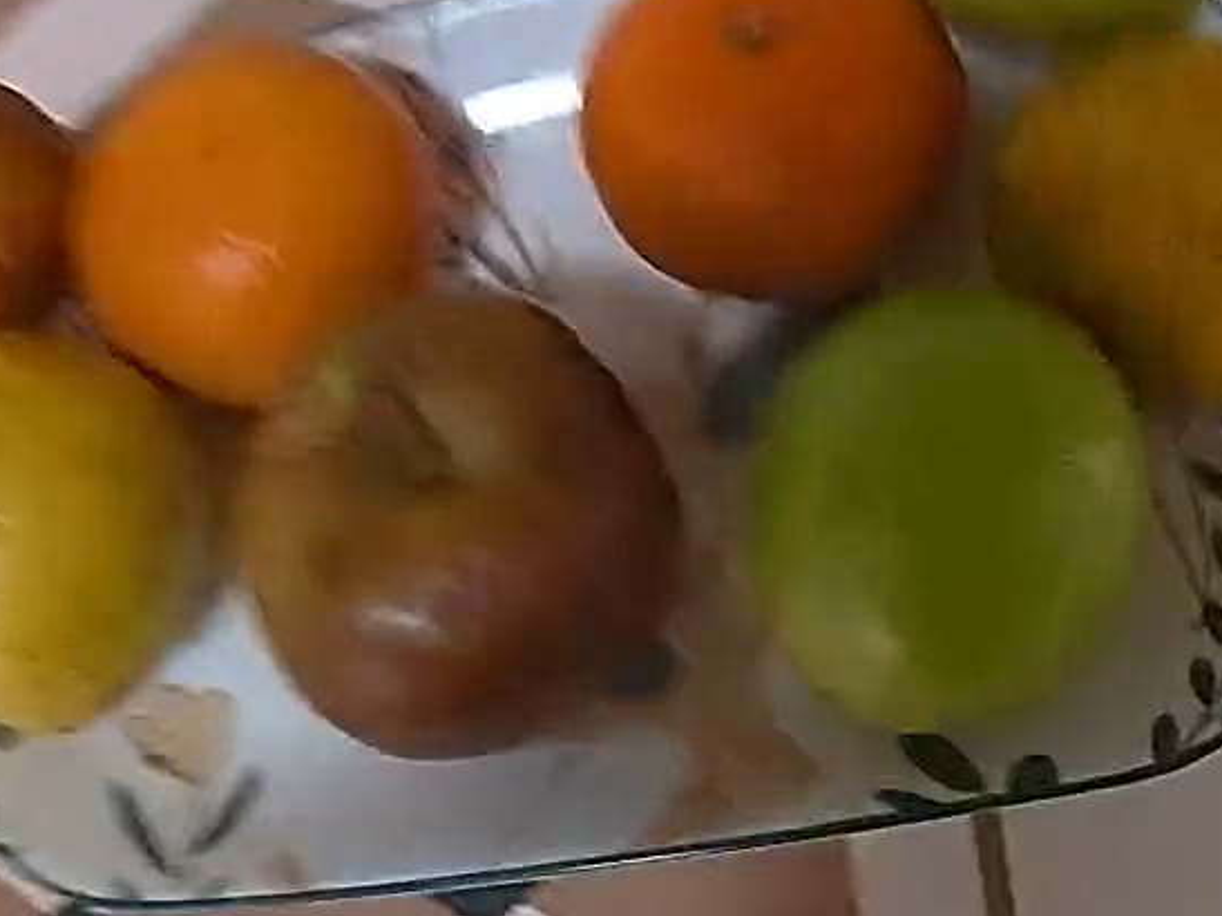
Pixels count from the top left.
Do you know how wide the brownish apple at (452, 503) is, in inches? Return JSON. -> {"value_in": 2.3}
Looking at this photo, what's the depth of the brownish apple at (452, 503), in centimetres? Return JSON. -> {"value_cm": 17.4}
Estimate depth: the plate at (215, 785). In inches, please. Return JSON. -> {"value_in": 9.0}
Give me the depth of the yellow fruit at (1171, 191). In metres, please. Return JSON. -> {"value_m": 0.163}
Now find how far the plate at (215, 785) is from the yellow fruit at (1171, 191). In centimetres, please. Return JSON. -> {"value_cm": 17.7}
